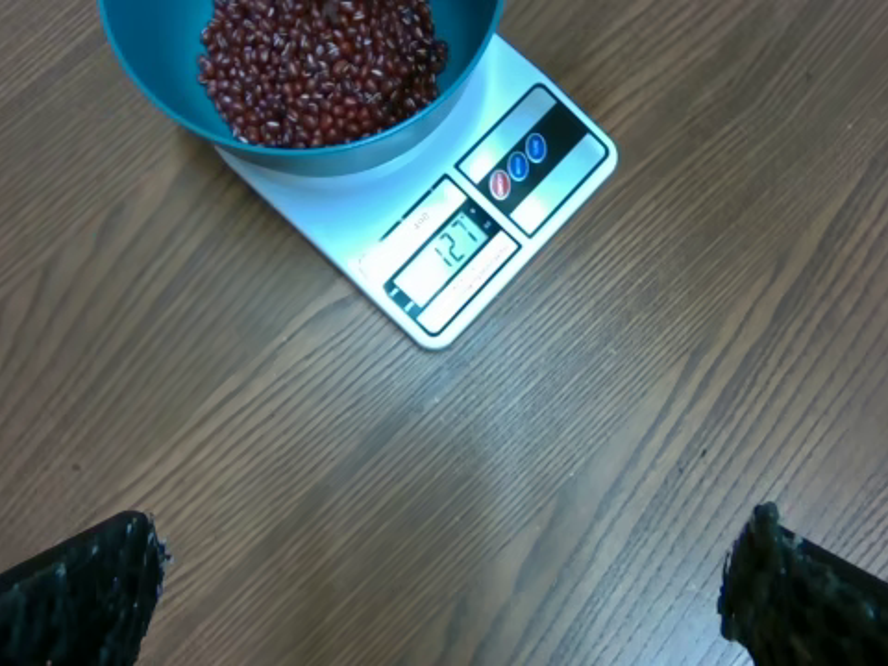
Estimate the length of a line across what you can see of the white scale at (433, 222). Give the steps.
Physical size ~ 15.0 cm
Opposite edges: (328, 256), (519, 55)
Apparent size = sqrt((519 - 328)**2 + (256 - 55)**2) = 277 px
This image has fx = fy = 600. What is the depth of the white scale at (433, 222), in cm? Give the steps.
Depth = focal length * physical size / apparent size = 600 * 15.0 / 277 = 32.5 cm
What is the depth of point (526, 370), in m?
0.322
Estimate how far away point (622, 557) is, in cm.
30.9
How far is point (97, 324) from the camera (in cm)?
32.0
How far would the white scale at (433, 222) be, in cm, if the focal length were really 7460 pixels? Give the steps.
Depth = focal length * physical size / apparent size = 7460 * 15.0 / 277 = 404.0 cm
